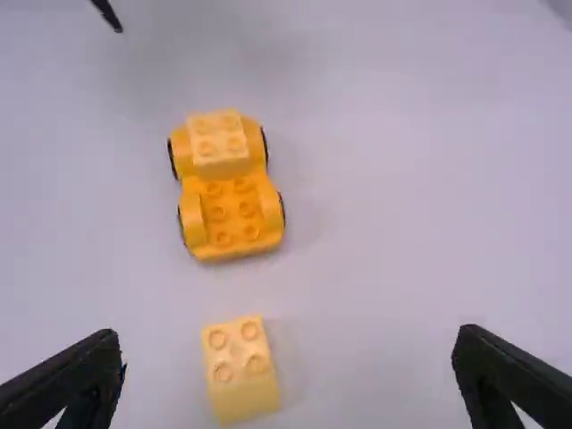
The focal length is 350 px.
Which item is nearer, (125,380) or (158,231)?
(125,380)

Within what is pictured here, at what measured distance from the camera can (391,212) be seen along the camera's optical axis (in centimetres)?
23.4

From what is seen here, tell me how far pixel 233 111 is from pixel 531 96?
0.256 metres

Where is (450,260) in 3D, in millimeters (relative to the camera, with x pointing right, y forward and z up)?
(104, 222, -27)

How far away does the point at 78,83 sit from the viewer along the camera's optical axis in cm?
26.1

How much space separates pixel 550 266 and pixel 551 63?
0.205m

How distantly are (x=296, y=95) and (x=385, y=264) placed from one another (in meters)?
0.146

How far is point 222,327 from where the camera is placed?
0.576 feet

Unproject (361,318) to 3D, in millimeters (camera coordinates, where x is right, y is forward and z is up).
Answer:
(43, 202, -58)

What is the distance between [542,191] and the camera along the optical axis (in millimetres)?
252

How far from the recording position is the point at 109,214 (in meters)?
0.218

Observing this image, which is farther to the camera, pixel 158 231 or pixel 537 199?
pixel 537 199

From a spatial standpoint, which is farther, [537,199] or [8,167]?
[537,199]

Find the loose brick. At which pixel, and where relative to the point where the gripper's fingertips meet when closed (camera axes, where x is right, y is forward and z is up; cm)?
(239,369), offset (-2.4, 7.3, -3.8)

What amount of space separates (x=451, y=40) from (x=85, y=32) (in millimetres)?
317

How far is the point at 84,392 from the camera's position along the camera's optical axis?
80mm

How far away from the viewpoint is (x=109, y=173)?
0.754 feet

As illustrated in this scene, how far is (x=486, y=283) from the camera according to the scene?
0.217 m

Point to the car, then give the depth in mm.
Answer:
[231, 215], 199 mm
